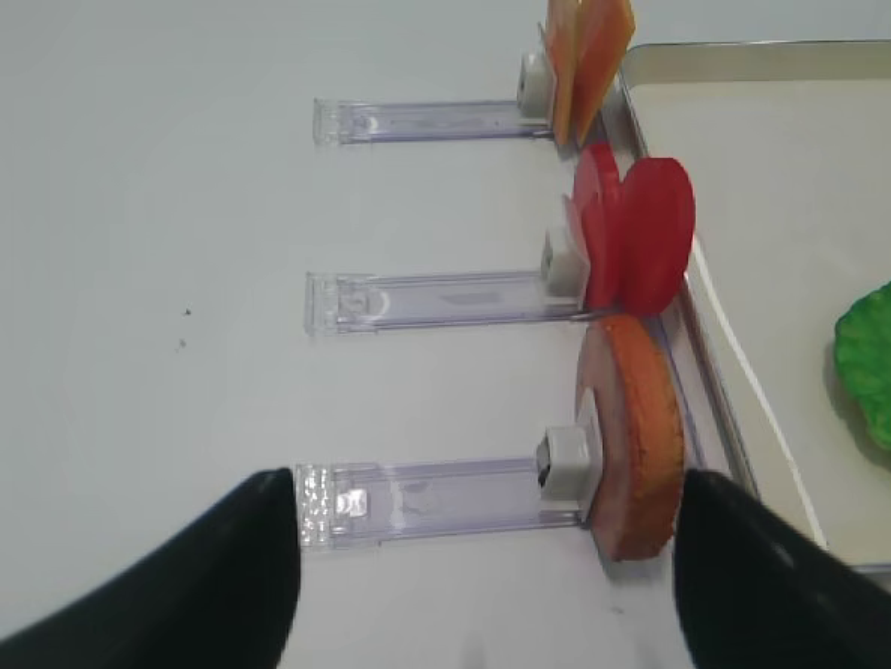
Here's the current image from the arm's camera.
Q: Hey, the gripper's getting a bit close to the bun at <639, 442> — which way should it scoot sideways to line up?
A: right
Q: Should the gripper move right or left so that it ends up farther from the tomato slices at <646, 232>?
A: left
Q: The bun at <639, 442> is the goal: which vertical direction on screen gets the tomato slices at <646, 232> there?
A: down
